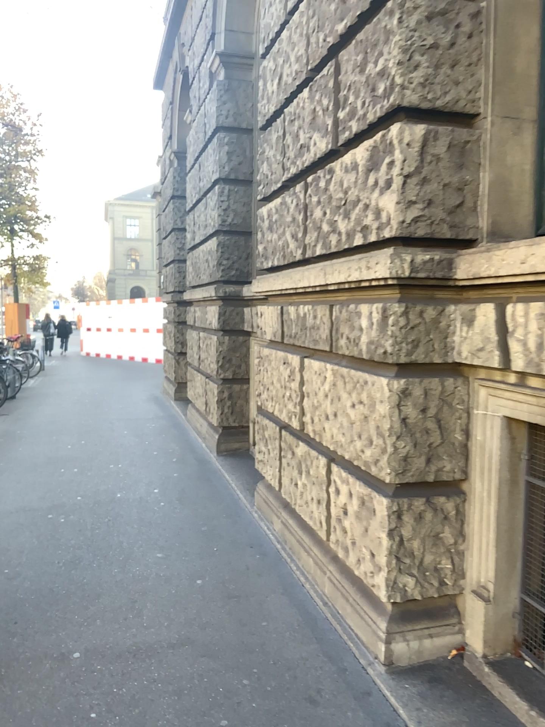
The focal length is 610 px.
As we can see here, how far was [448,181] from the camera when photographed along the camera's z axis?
2.48 m

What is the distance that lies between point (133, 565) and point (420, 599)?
1.85 meters

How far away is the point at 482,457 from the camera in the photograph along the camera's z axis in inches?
97.3

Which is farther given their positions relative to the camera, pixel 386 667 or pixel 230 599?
pixel 230 599

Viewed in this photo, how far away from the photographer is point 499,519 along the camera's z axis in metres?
2.44

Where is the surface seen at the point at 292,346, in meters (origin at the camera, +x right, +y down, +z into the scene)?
(0.13, -0.06, 3.74)

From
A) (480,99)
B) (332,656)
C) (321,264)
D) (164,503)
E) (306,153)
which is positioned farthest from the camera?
(164,503)

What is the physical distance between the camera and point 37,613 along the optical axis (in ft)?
10.2

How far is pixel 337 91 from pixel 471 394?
1.60 meters

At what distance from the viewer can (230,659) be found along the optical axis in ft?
8.89

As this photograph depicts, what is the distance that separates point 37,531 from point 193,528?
1.09 m

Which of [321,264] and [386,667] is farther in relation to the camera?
[321,264]

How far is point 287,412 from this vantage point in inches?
151

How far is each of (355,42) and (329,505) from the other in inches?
88.0

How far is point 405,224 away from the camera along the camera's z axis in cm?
249

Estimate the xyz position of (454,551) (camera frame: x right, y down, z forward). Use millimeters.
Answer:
(785, 839, 2607)

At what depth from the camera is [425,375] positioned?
8.44 feet

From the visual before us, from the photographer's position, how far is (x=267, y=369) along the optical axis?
4316 mm

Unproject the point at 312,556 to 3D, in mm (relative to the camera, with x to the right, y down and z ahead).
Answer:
(233, 1147, 3463)

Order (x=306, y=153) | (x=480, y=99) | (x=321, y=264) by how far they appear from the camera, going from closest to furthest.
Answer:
(x=480, y=99) → (x=321, y=264) → (x=306, y=153)

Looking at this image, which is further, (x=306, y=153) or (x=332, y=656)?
(x=306, y=153)

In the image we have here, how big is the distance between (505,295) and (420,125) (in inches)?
30.3

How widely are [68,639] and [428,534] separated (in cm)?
176
